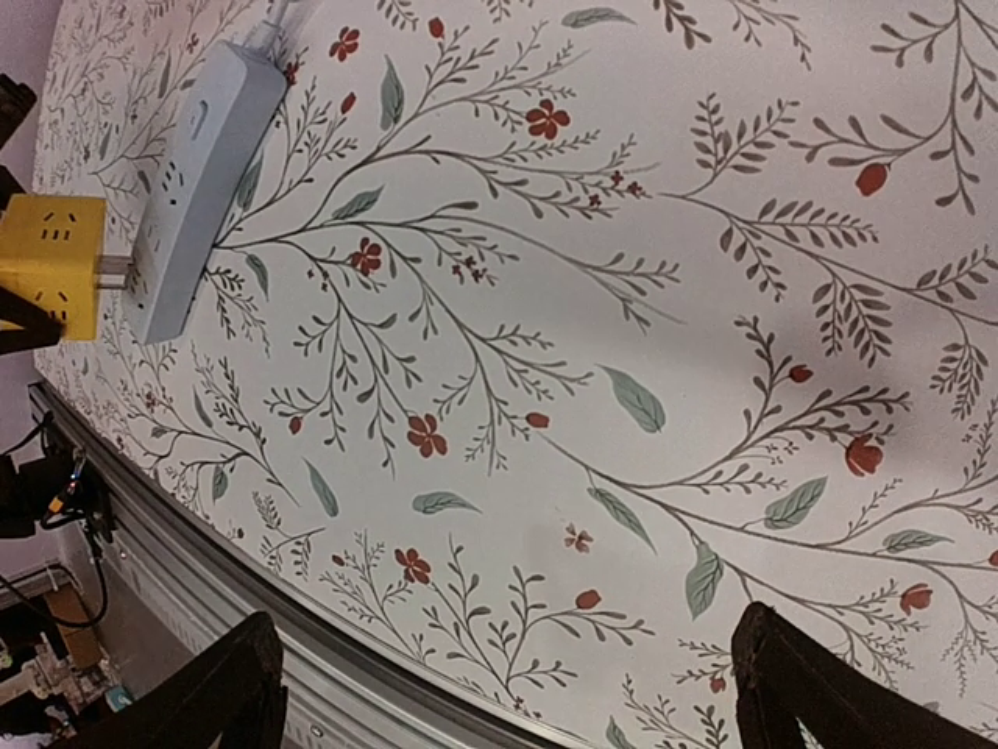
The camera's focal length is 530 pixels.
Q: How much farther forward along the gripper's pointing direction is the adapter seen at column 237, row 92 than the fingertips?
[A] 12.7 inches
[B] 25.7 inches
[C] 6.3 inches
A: C
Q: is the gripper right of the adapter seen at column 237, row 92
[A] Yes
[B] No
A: A
